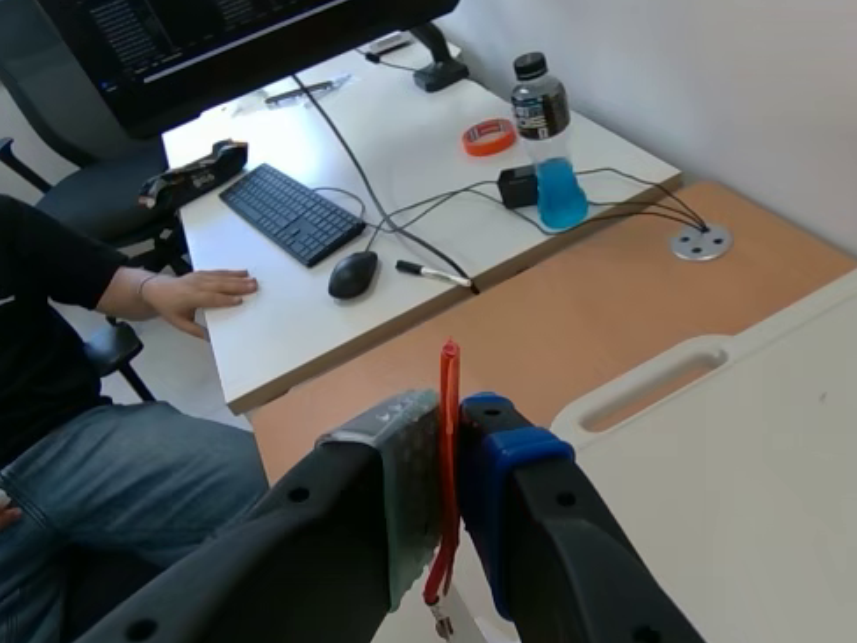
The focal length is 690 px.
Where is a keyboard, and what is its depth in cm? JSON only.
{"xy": [304, 222], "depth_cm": 111.1}
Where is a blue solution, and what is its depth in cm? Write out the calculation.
Location: (562, 195)
Opposite edges: (559, 158), (565, 228)
Size in the image = √((565 - 559)² + (228 - 158)²) = 70 px
Physical size ≈ 9.2 cm
Depth = focal length × physical size / size in the image = 690 × 9.2 / 70 = 90.7 cm
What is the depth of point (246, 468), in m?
1.079
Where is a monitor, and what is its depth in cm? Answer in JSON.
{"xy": [167, 50], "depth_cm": 106.4}
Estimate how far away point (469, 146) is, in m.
1.159
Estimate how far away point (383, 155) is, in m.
1.234
